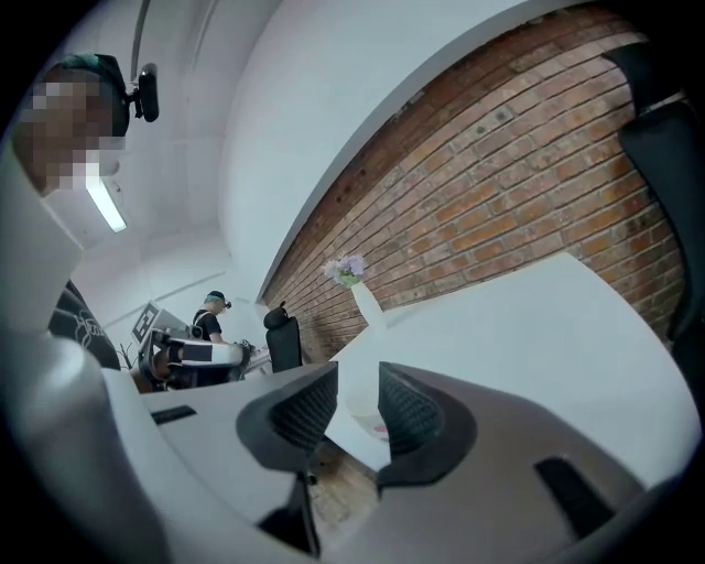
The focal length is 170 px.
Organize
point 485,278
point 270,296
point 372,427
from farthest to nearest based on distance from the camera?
point 270,296
point 485,278
point 372,427

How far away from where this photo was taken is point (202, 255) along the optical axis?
87.63 inches

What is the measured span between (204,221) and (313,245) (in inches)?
110.67

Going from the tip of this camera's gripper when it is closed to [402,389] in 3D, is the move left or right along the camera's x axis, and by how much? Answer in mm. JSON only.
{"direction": "right", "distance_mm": 33}

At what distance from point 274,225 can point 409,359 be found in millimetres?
1130

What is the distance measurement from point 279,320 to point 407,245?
3.646 feet

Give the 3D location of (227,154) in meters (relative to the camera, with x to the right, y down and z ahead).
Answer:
(-1.406, -1.410, 1.311)

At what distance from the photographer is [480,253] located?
494 mm

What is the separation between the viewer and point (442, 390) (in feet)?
0.218

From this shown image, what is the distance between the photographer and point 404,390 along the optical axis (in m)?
0.078

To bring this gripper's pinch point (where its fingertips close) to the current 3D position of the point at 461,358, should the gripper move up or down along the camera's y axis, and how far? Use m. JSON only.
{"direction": "down", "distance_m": 0.105}

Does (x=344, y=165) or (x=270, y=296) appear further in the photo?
(x=270, y=296)

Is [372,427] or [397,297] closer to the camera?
[372,427]

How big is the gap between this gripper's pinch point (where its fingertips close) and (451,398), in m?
0.069

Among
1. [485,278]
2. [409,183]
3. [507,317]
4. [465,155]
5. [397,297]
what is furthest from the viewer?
[397,297]

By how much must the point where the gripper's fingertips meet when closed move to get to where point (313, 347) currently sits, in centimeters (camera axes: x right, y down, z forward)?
(-46.4, 70.9, 171.4)

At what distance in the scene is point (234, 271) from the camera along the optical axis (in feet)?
8.104

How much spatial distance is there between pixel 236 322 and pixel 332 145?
273.2cm

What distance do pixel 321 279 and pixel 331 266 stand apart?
0.638 metres

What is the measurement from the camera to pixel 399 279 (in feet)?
2.492

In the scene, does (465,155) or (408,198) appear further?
(408,198)

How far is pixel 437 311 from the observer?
21.51 inches

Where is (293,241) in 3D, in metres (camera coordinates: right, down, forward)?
(-0.478, -0.315, 1.253)

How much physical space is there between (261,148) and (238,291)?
7.493 ft

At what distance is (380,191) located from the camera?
65.4 cm

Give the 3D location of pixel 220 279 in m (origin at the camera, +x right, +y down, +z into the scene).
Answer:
(-2.196, -0.040, 2.319)

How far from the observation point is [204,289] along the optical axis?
2130mm
